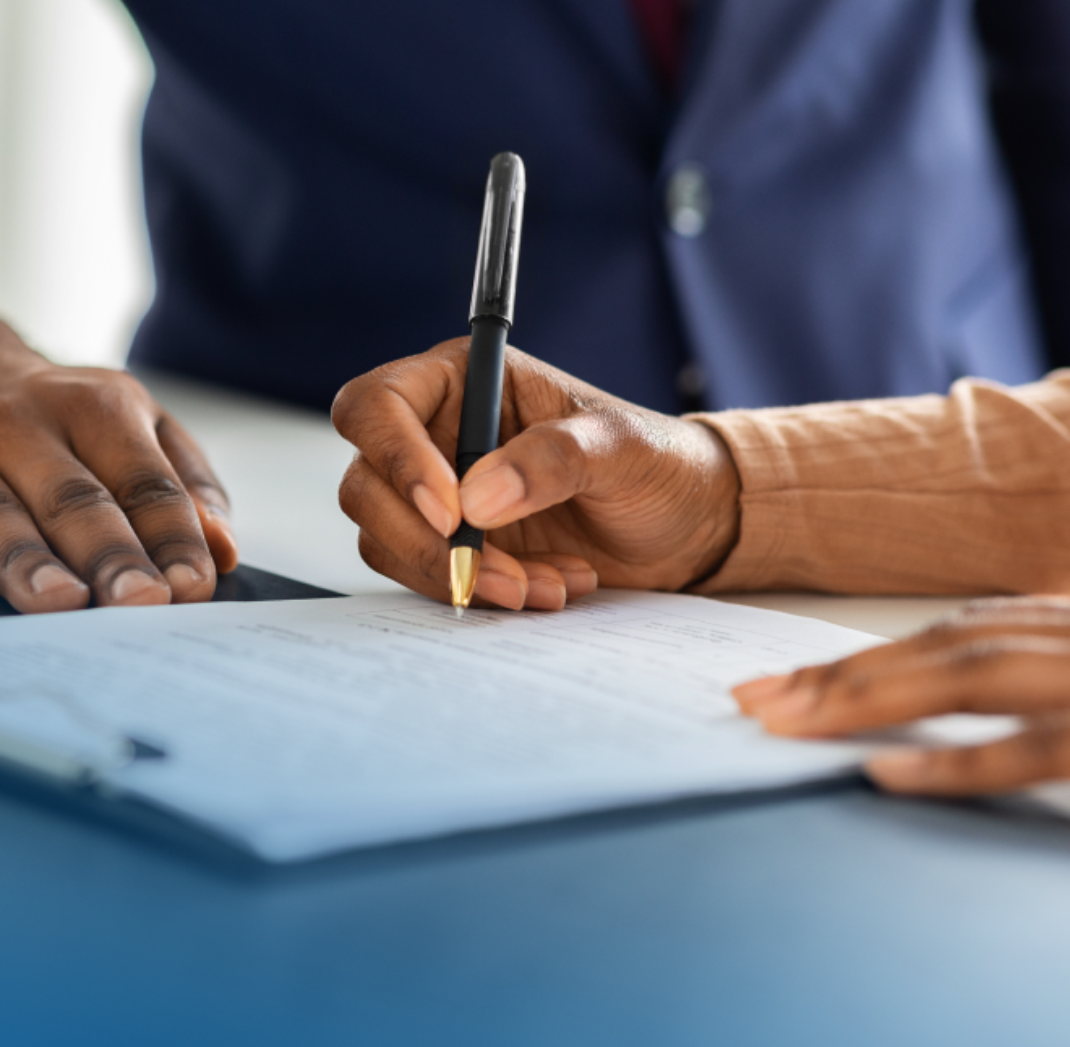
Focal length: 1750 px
How far off is the black pen barrel at [480, 409] from whoever took this picture?
Around 490 millimetres
Measure how far the black pen barrel at [480, 409] and the pen at [485, 350] are from each other.
Around 21 millimetres
How far apart, point to point, are the spot at pixel [432, 585] and the spot at pixel [321, 835]?
Around 165 millimetres
Say the depth of the pen.
Around 501 millimetres
What's the range from the camera to the spot at pixel [790, 527]?
Around 556 millimetres
What's the z-distance of the spot at pixel [432, 585] from the camera?
Around 500 millimetres
